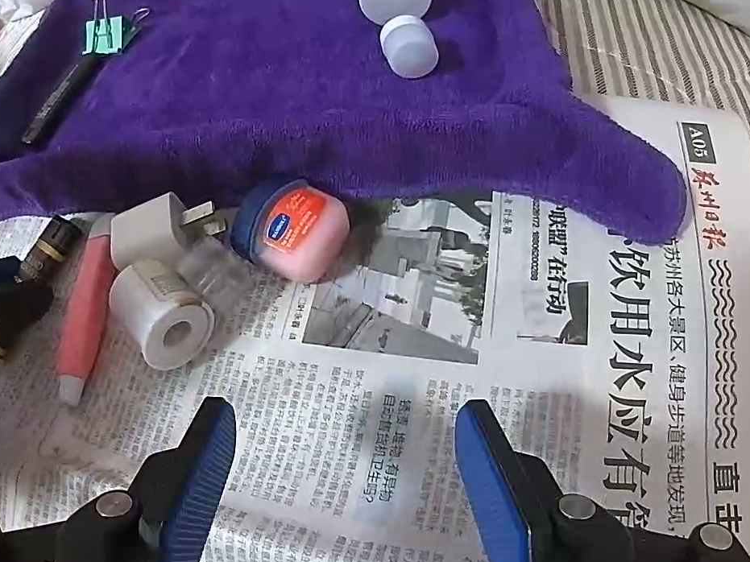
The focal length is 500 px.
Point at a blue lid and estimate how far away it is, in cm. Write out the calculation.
Location: (257, 202)
Endpoints: (234, 250), (285, 177)
Apparent span = sqrt((285 - 234)^2 + (250 - 177)^2) = 89 px
Actual span ≈ 3.3 cm
Depth = focal length * actual span / apparent span = 500 * 3.3 / 89 = 18.5 cm
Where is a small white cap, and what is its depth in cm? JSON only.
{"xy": [409, 49], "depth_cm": 19.5}
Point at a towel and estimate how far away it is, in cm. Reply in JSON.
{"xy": [253, 71], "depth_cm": 23.7}
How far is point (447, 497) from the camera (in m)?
0.135
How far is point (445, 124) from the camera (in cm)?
15.4
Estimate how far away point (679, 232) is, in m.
0.151
